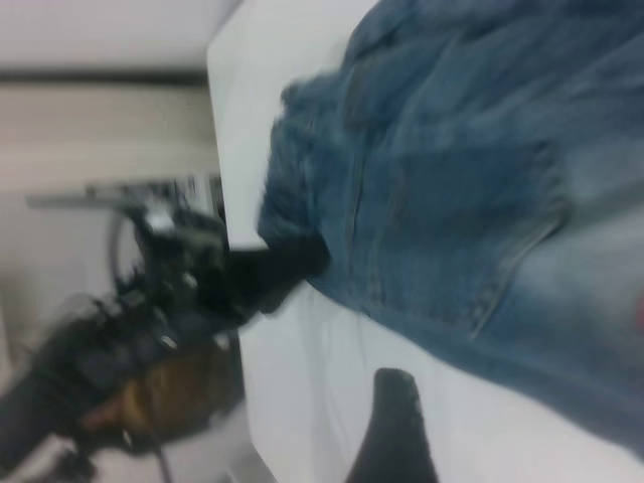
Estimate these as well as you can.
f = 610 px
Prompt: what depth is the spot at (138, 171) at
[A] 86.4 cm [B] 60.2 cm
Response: A

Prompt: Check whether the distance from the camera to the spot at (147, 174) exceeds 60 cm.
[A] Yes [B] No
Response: A

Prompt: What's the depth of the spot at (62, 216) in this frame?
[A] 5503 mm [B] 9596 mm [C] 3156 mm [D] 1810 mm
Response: D

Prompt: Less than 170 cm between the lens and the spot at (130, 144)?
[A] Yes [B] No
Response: A

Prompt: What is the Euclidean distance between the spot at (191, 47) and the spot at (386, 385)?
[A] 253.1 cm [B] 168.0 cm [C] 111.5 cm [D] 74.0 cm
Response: D

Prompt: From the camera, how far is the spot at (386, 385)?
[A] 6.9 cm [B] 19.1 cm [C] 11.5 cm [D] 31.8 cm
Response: C

